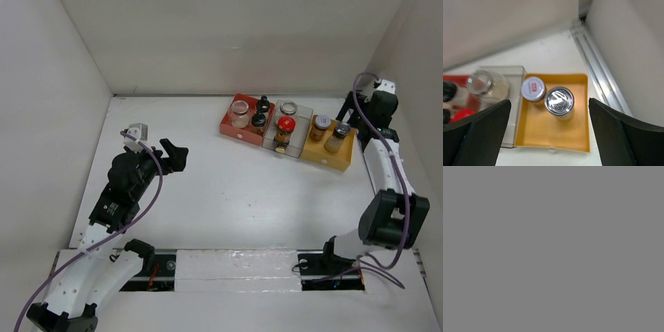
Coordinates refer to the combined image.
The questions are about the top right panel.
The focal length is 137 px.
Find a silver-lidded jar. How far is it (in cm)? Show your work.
Position in the image: (560, 100)
Edges: (544, 98), (574, 104)
Apparent size = sqrt((574 - 544)^2 + (104 - 98)^2) = 31 px
Real size: about 6.3 cm
Distance = focal length * real size / apparent size = 137 * 6.3 / 31 = 27.8 cm
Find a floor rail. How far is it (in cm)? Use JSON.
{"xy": [598, 72], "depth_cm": 43.7}
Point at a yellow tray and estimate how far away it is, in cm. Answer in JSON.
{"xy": [547, 135], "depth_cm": 38.7}
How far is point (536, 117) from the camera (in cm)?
40.7
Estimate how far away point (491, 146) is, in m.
0.105
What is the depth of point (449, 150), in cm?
6.5
